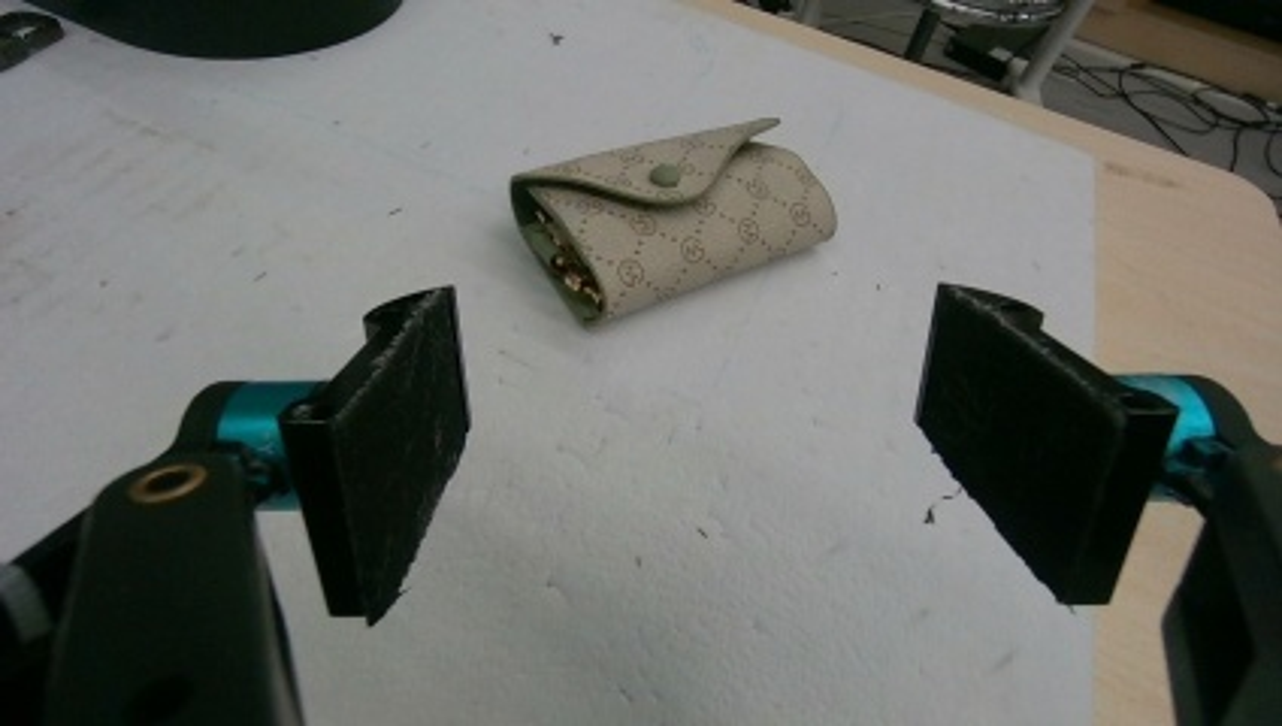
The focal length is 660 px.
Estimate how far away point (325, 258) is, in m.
0.220
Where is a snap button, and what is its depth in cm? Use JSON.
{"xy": [666, 173], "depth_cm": 21.7}
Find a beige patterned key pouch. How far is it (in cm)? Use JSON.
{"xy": [648, 219], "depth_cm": 21.2}
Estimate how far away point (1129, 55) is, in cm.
195.9
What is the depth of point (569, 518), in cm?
17.4
